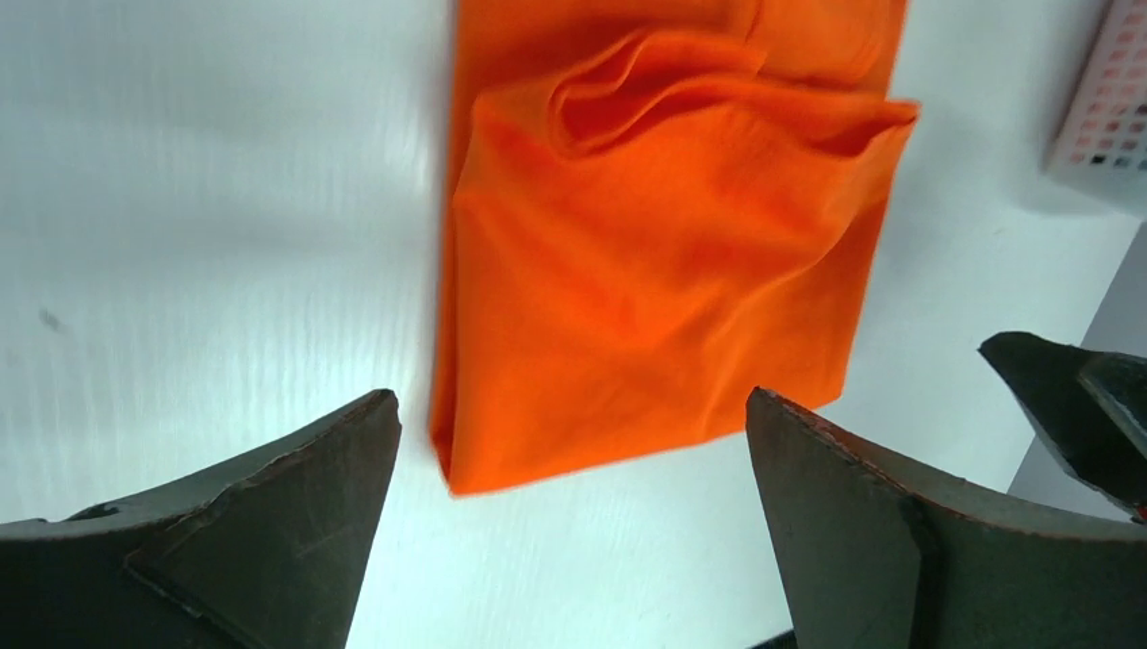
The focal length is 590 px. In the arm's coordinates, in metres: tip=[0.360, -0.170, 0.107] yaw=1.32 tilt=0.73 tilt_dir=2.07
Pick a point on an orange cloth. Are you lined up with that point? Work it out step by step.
Orange cloth: at (679, 141)
Spot straight below the gripper: (445, 308)
Gap right in the image: about 0.093 m
Gap up in the image: about 0.056 m
Image right, in the arm's axes = (cos(yaw), sin(yaw)) = (cos(1.32), sin(1.32)) = (0.248, 0.969)
Image up, in the arm's axes = (-sin(yaw), cos(yaw)) = (-0.969, 0.248)
Move = gap right * image right + gap up * image up = 0.093 * (0.248, 0.969) + 0.056 * (-0.969, 0.248) = (-0.031, 0.104) m
Goal = tip + move = (0.360, -0.170) + (-0.031, 0.104) = (0.329, -0.066) m
Length of the move = sqrt((-0.031)^2 + 0.104^2) = 0.109 m
Lined up (within 0.02 m)? 0.109 >= 0.02, so no
